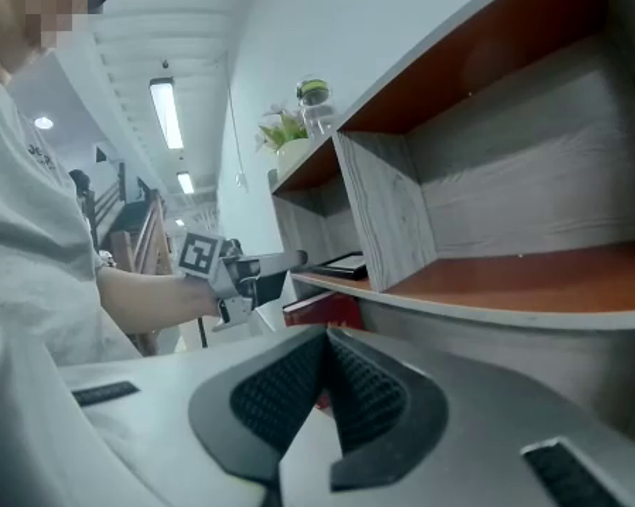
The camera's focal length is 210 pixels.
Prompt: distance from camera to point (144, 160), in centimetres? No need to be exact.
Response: Maybe 229 centimetres.

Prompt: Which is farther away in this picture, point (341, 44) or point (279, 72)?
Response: Point (279, 72), I'd say.

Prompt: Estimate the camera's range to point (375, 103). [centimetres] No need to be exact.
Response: Maybe 18 centimetres.

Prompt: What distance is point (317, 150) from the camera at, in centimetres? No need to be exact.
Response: Approximately 28 centimetres.

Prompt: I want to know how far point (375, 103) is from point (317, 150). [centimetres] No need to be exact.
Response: My estimate is 11 centimetres.

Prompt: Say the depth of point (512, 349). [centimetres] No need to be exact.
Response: It's about 22 centimetres away.

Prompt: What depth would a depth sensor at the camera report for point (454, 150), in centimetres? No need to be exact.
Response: That's 22 centimetres.

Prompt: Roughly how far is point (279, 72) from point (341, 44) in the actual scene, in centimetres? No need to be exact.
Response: Around 37 centimetres.

